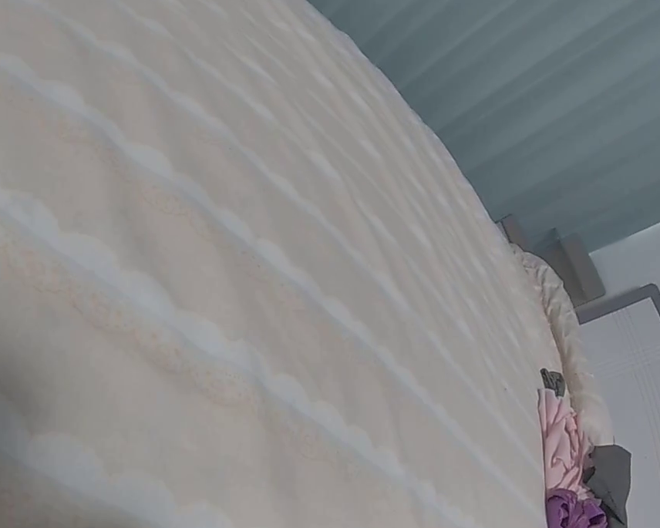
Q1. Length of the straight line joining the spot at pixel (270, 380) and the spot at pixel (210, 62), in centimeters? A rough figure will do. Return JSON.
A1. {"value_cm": 27}

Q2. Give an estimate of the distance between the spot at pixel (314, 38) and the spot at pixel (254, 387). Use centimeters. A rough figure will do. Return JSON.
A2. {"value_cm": 66}

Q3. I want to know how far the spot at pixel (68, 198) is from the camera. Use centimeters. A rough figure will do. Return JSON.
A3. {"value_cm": 14}

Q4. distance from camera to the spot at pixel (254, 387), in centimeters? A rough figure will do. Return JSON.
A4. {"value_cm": 17}

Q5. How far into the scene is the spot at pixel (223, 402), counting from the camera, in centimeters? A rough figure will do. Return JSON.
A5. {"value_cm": 15}

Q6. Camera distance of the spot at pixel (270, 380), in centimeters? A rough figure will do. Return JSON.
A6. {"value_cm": 18}

